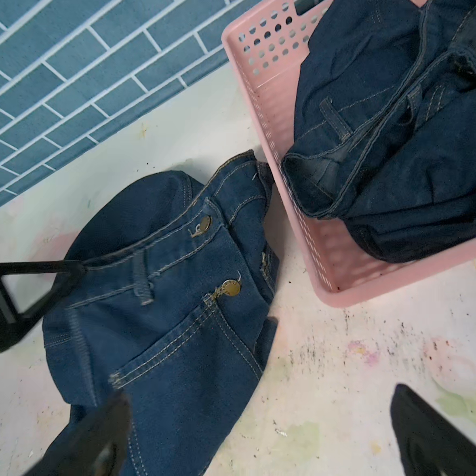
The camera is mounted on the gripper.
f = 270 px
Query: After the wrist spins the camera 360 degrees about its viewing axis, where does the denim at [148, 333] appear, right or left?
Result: Left
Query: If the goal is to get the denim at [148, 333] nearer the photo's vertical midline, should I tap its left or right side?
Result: Left
